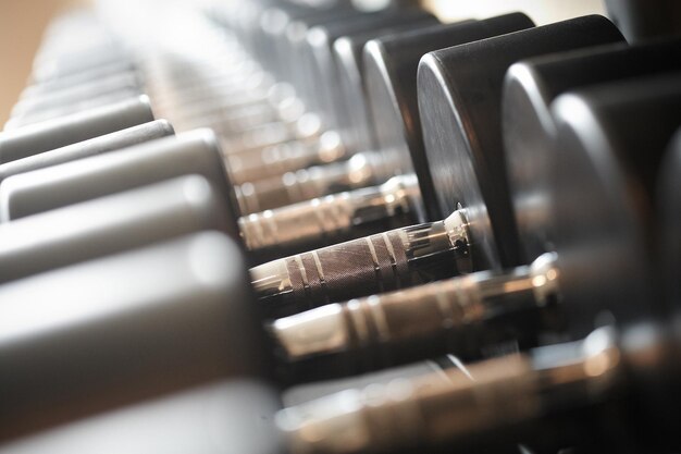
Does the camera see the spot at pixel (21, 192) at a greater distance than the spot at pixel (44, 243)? yep
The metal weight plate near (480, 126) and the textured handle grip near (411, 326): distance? ~5.8 inches
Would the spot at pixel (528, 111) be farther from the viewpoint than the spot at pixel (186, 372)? yep
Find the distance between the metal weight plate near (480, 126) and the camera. The depth is 32.5 inches.
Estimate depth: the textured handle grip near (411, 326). 28.4 inches.
